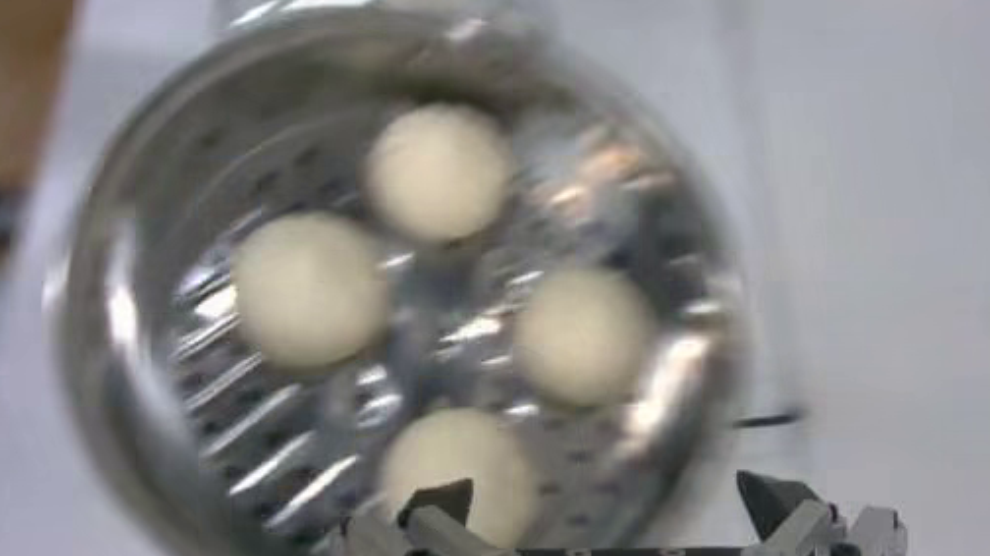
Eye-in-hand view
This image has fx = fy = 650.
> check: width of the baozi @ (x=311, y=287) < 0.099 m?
Yes
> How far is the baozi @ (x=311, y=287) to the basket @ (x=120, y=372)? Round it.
0.09 m
